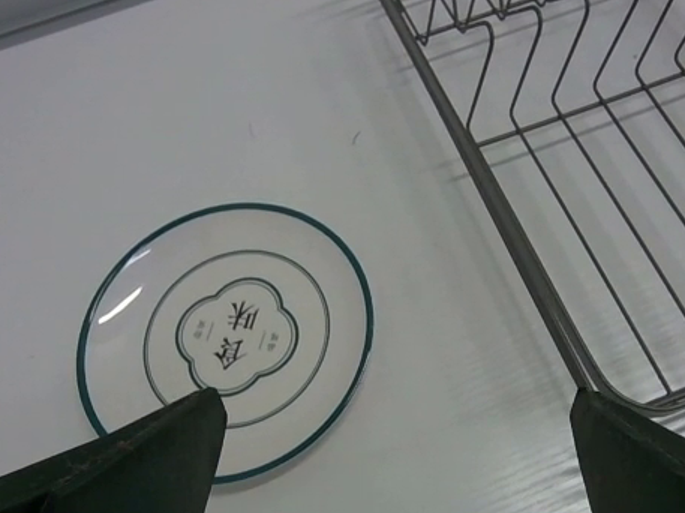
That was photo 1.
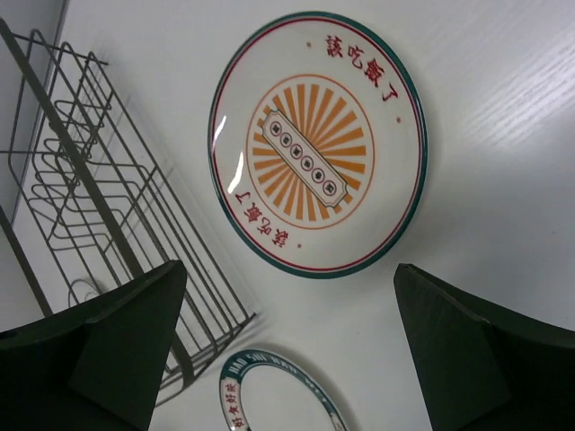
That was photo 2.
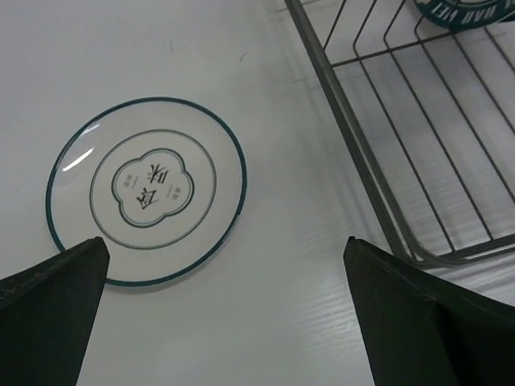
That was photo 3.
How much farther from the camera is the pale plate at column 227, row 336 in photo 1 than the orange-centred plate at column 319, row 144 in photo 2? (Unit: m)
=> 0.081 m.
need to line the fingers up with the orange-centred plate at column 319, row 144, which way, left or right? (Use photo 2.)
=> Right.
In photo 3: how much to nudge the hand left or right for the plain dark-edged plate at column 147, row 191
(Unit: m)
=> Left: 0.077 m.
